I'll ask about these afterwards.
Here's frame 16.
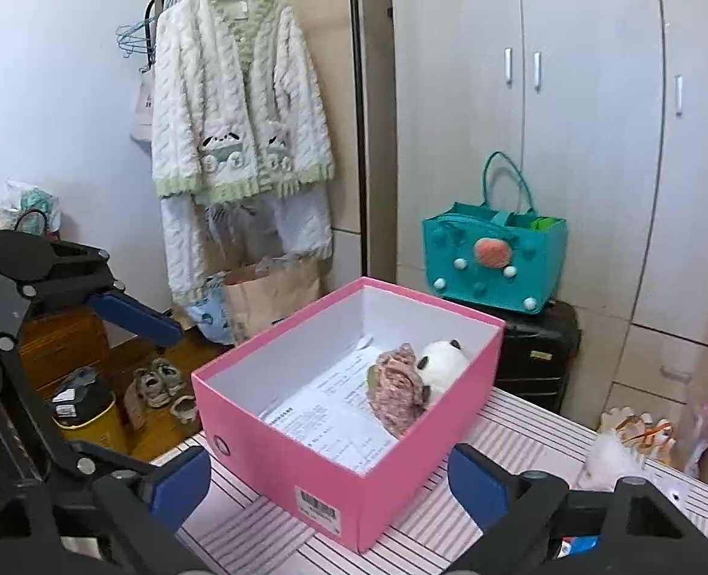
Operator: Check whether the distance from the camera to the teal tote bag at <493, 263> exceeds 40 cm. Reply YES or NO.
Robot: YES
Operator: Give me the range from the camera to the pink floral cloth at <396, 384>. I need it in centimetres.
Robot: 46.7
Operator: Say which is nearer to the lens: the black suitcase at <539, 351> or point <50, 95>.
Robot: black suitcase at <539, 351>
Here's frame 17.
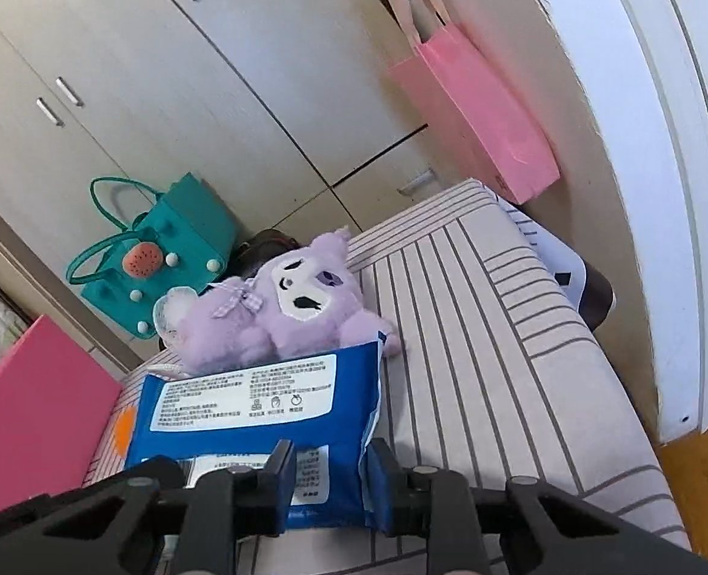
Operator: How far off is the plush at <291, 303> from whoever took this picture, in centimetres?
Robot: 22.3
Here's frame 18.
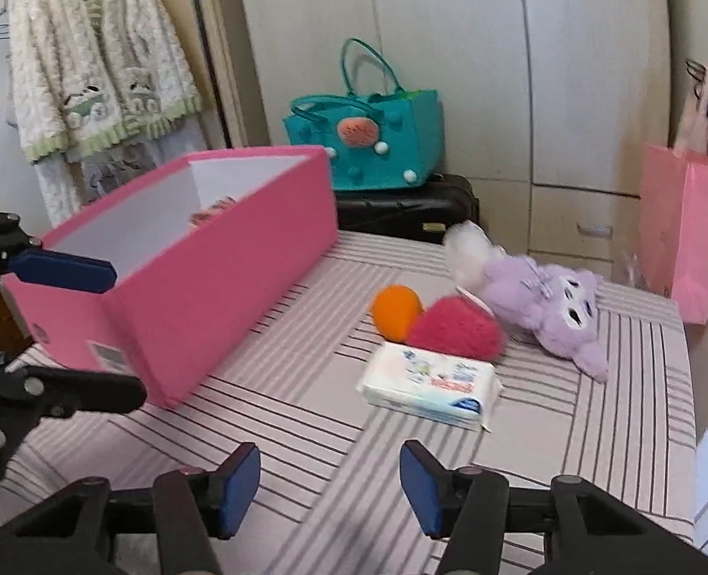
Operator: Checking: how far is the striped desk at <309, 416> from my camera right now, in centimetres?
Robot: 29.3
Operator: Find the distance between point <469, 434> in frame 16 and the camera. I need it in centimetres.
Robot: 49.0
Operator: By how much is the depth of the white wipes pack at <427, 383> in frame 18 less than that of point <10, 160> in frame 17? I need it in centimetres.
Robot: 59.7
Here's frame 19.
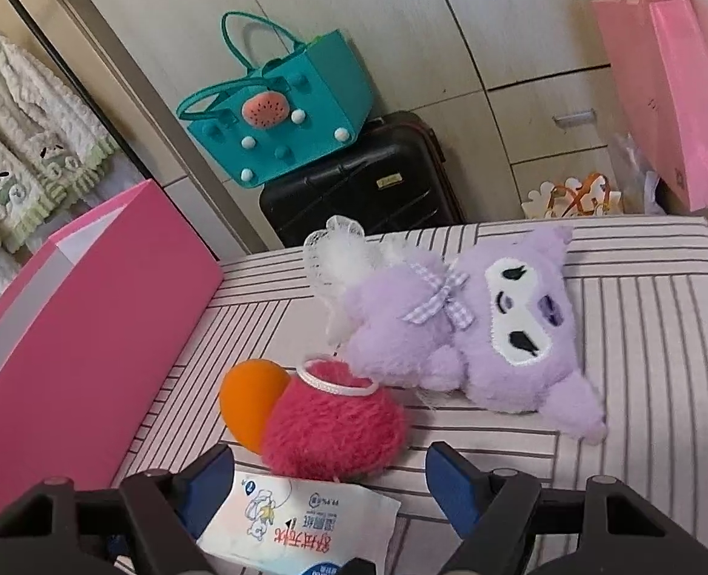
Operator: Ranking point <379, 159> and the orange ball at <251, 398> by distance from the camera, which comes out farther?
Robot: point <379, 159>
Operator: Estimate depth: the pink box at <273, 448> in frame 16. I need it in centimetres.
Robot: 35.0
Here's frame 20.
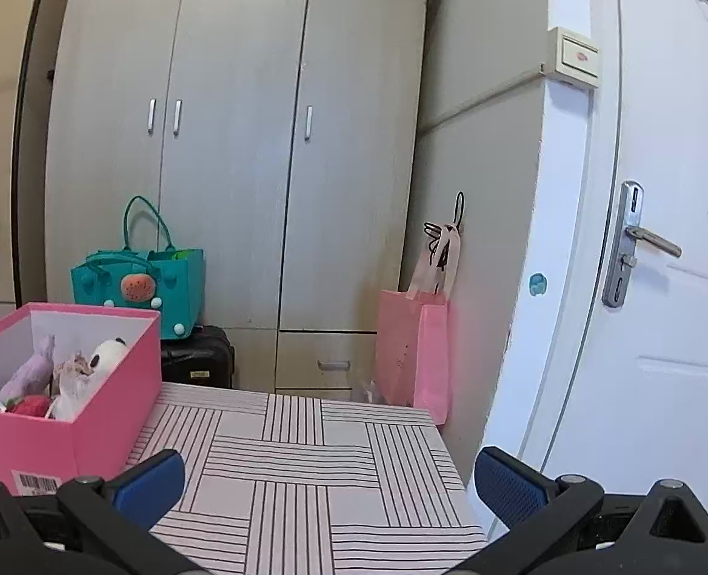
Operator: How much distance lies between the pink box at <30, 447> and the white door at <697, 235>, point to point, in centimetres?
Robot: 105.1
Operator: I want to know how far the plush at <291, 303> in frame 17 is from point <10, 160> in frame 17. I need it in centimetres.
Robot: 111.4
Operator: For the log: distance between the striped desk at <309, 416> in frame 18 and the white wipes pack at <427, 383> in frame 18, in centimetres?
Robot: 8.2
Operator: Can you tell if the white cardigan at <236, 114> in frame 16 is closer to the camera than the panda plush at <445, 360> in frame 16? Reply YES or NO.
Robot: NO
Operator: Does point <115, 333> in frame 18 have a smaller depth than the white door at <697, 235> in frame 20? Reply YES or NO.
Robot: YES
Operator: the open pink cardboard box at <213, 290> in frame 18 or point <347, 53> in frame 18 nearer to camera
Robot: open pink cardboard box at <213, 290> in frame 18
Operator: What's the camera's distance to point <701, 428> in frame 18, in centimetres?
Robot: 51.1
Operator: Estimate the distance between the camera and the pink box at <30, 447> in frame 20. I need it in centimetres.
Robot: 26.5
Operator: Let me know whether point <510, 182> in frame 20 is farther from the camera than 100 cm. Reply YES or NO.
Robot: NO
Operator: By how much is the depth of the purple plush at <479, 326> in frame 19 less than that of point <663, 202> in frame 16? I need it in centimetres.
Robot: 72.6
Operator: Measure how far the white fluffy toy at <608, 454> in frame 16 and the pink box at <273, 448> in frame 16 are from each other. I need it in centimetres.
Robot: 32.8
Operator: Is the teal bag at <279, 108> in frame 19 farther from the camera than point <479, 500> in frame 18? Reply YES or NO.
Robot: YES
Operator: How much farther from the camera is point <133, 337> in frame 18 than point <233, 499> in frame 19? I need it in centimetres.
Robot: 8.4
